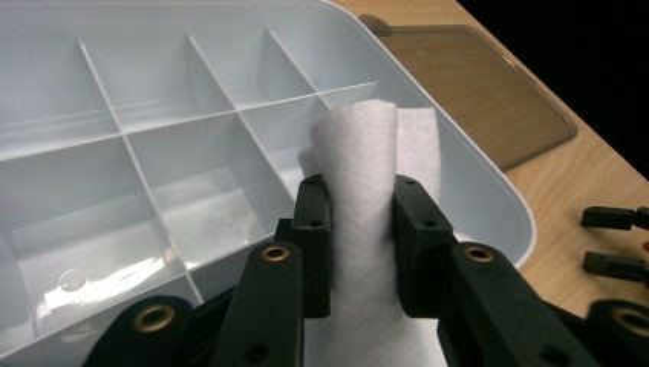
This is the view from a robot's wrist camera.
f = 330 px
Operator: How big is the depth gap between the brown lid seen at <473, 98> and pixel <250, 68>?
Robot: 14 cm
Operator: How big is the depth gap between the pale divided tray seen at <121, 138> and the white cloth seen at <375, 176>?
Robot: 7 cm
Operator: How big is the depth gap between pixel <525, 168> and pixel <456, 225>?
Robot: 12 cm
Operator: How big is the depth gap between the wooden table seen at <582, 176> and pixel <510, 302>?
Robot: 34 cm
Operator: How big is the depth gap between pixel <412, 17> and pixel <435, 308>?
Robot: 40 cm
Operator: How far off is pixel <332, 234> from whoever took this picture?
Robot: 9 cm
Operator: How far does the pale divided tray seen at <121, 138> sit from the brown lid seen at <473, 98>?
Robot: 39 cm
